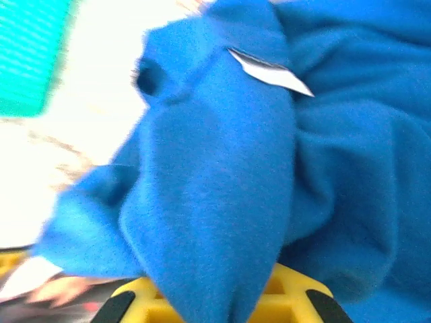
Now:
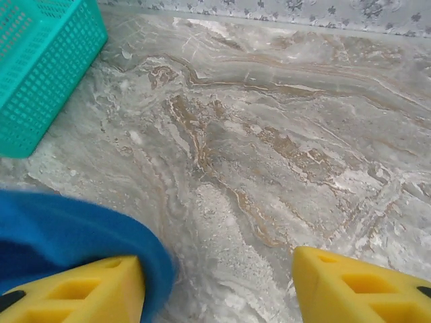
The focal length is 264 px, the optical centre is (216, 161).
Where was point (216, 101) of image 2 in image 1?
out of view
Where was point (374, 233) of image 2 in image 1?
out of view
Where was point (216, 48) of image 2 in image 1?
out of view
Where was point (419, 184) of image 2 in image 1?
out of view
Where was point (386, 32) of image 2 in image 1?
out of view
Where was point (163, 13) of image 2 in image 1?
out of view
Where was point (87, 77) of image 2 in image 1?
out of view
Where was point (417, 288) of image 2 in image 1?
on the gripper
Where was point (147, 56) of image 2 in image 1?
out of view
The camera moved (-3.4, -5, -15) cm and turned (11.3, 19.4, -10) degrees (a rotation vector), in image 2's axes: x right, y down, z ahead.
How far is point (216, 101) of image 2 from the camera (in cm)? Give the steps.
Same point in image 1: out of view, so can't triangulate
Depth ≈ 40.8 cm
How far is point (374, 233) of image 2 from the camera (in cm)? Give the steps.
Same point in image 1: out of view, so can't triangulate
Depth ≈ 30.0 cm
